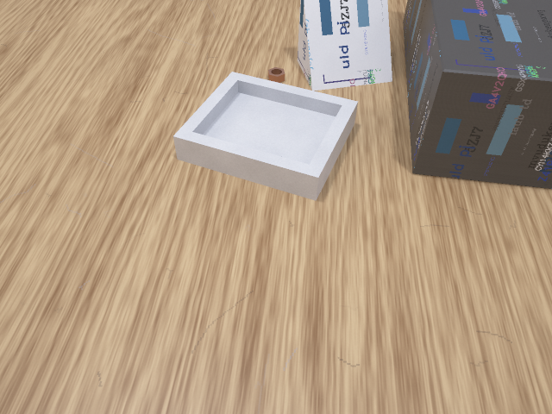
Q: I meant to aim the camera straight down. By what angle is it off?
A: 44 deg
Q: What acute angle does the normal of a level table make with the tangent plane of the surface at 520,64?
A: 90 deg
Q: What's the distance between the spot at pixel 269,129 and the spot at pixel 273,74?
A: 2 inches
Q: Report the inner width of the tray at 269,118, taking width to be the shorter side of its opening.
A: 2 inches
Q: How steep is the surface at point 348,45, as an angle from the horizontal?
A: 56 deg
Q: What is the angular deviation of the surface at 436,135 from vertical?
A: 0 deg
